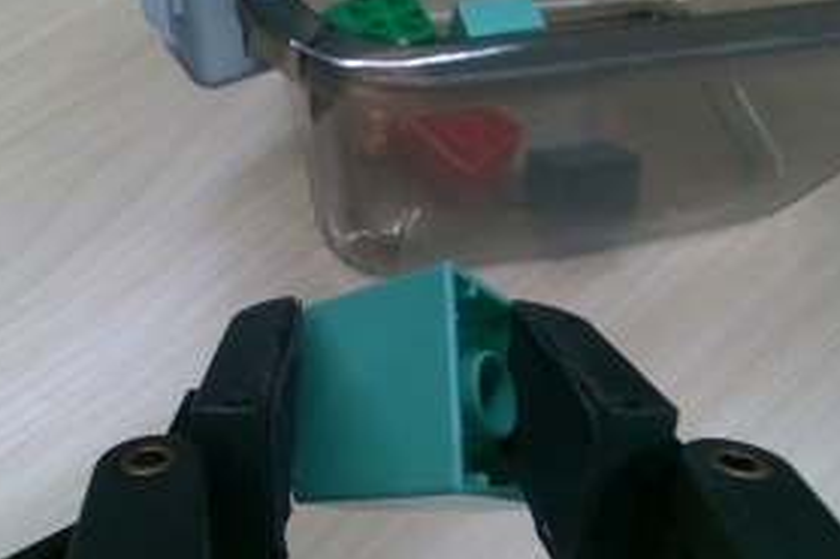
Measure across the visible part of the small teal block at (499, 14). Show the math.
True size ≈ 3.4 cm
Edges: (456, 18), (540, 11)
Size in pixels = √((540 − 456)² + (18 − 11)²) = 84 px
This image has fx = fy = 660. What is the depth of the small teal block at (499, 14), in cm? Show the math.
Depth = focal length × true size ÷ size in pixels = 660 × 3.4 ÷ 84 = 26.7 cm
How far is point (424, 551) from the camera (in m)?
0.215
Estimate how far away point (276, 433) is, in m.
0.081
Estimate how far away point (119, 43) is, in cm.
29.1
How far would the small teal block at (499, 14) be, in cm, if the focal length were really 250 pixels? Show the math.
Depth = focal length × true size ÷ size in pixels = 250 × 3.4 ÷ 84 = 10.1 cm
